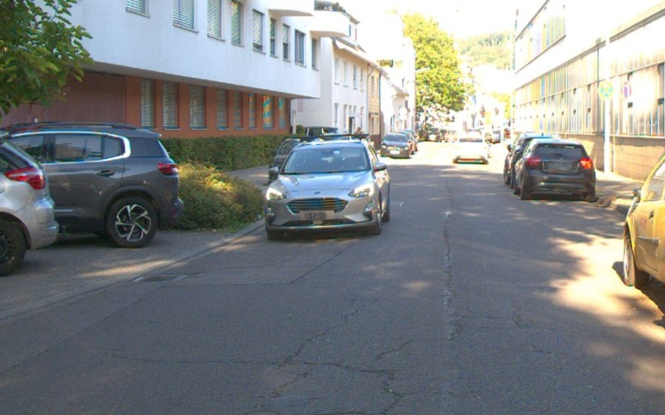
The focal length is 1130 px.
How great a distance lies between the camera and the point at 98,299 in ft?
39.4

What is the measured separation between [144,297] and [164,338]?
2669 mm

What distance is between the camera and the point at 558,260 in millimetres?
14080

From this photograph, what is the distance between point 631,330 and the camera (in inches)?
357

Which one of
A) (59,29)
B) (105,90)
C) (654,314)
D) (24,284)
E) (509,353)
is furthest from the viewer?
(105,90)

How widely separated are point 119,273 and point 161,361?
20.0ft

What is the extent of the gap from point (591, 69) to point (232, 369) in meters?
38.1

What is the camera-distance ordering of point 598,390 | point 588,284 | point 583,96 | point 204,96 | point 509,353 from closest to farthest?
1. point 598,390
2. point 509,353
3. point 588,284
4. point 204,96
5. point 583,96

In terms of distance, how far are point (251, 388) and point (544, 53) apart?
59201 millimetres

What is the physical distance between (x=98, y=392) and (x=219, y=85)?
3432 centimetres

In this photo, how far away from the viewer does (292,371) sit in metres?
7.76

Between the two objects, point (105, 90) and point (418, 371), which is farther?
point (105, 90)

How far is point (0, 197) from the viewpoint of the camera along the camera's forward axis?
1324 cm

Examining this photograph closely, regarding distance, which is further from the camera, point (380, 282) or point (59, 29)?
point (59, 29)

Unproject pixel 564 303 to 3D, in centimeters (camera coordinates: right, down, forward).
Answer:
(217, 86, 1050)

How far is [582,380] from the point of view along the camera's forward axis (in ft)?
24.0

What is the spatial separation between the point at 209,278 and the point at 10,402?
6.31m

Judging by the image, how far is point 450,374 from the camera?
7312 millimetres

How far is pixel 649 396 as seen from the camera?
6.79m

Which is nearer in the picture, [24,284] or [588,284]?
[588,284]

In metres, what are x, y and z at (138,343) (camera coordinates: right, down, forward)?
(-1.50, 1.00, 9.04)

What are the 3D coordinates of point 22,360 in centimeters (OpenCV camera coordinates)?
(-225, 106, 859)

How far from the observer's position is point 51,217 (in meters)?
13.5
